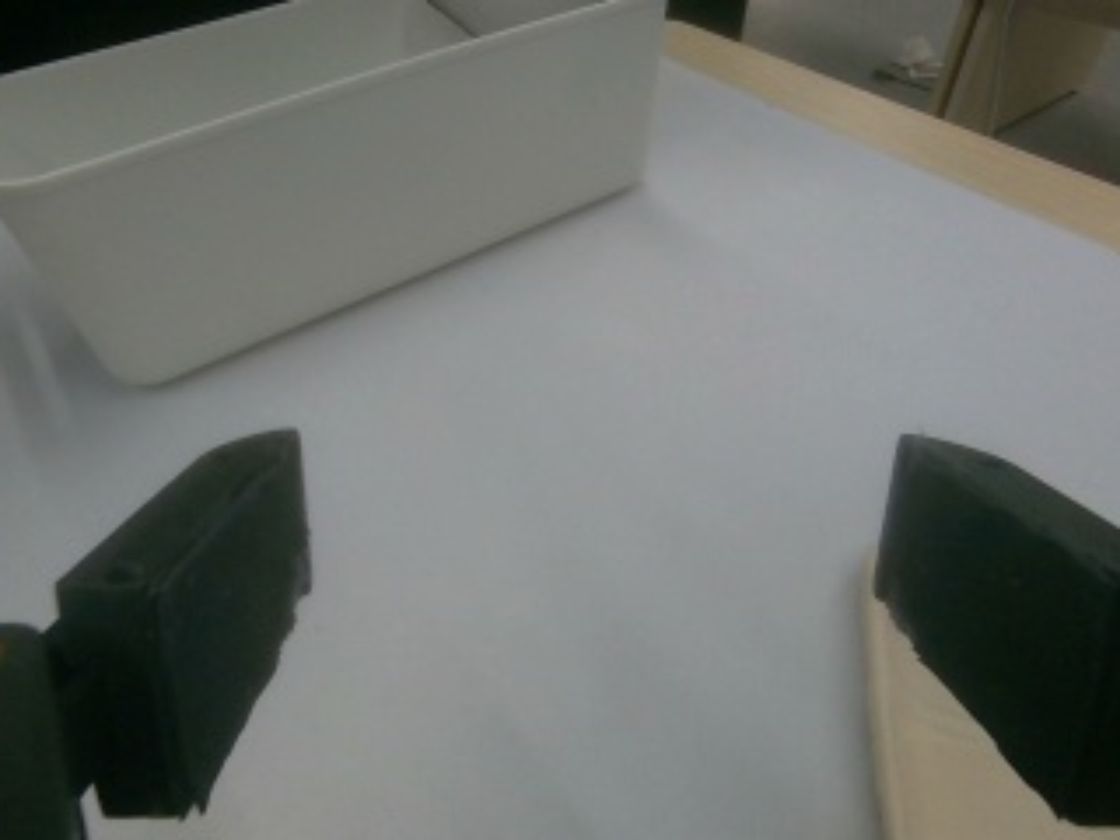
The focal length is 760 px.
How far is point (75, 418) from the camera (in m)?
0.288
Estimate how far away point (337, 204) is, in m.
0.285
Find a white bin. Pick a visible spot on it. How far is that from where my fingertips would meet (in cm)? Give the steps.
Where the fingertips would meet: pixel (583, 479), depth ~ 11.2 cm
White bin: pixel (232, 169), depth ~ 25.5 cm
Ahead = object depth - fingertip depth = 25.5 - 11.2 = 14.3 cm
Right of the fingertips ~ -10.7 cm
Down from the fingertips ~ -9.4 cm
Straight-line distance = sqrt(ahead**2 + right**2 + down**2) = sqrt(14.3**2 + (-10.7)**2 + (-9.4)**2) = 20.2 cm
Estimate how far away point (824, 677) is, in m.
0.204
